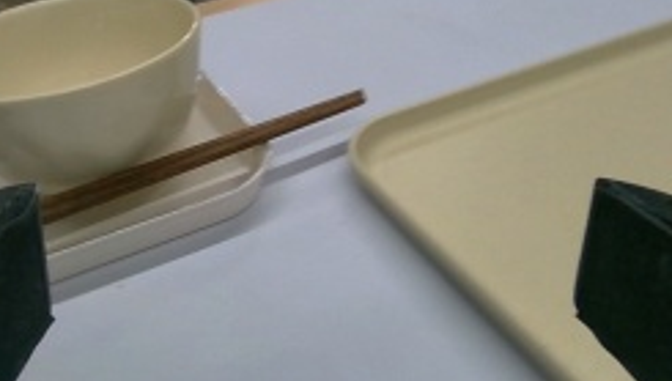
Operator: Is it point [528, 297] or point [209, 100] that's closer to the camera?
Robot: point [528, 297]
Operator: How far away from the viewer does point [327, 316] sit in mm? Digits only.
Robot: 205
Operator: How far off is point [308, 179] from whoever took this picture in mm? Digits only.
Robot: 268
Operator: What's the distance between point [308, 179] and point [399, 179] in mm? Digits only.
Robot: 39
Operator: Guess how far point [399, 179] is from the lens. (in mm) Digits only.
Robot: 261
